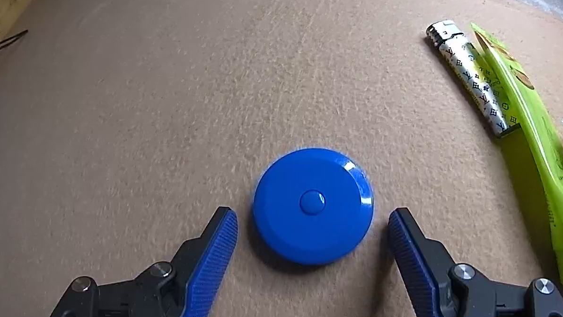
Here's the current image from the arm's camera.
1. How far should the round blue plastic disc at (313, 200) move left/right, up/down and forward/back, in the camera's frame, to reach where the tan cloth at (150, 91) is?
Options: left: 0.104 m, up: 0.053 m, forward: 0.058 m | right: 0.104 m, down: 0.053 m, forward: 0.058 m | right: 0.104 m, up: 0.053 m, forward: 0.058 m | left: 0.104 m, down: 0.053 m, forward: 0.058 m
left: 0.104 m, up: 0.053 m, forward: 0.058 m
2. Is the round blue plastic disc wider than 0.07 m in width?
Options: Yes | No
No
